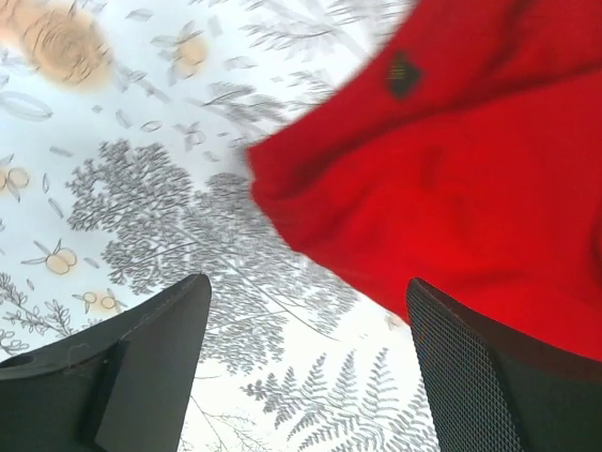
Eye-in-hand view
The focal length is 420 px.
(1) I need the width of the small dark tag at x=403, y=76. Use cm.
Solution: 1.5 centimeters.
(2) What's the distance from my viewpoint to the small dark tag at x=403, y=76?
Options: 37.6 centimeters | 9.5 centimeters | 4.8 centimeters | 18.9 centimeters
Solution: 18.9 centimeters
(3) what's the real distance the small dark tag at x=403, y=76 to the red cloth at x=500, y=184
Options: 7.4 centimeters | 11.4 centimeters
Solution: 7.4 centimeters
